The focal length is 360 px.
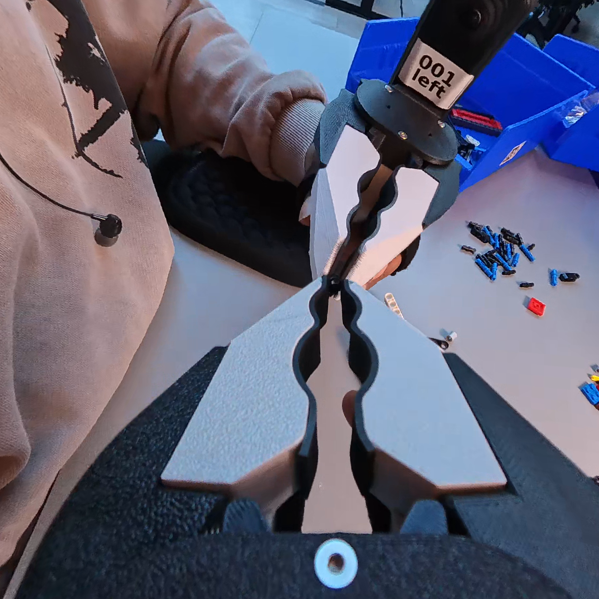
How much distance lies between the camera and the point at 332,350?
291 millimetres

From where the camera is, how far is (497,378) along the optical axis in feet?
0.99

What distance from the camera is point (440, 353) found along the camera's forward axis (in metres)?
0.09

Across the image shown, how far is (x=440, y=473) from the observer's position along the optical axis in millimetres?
61

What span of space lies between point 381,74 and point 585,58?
0.43 m

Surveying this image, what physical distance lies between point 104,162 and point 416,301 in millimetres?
270

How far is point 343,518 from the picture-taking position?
0.22 m

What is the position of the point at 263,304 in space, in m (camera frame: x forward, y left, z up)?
(0.305, 0.028, -0.006)

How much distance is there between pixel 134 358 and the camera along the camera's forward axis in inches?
10.33

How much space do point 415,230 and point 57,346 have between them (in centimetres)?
20.0

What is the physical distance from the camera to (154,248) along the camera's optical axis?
280 mm

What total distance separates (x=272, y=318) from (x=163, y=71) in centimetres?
34.0

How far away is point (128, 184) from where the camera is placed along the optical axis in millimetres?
268

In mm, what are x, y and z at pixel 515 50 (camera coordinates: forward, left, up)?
(528, -336, 381)

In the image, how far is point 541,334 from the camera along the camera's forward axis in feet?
1.11

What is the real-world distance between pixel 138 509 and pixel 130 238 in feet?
0.76

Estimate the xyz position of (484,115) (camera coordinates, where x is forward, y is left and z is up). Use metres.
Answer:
(0.564, -0.307, 0.300)
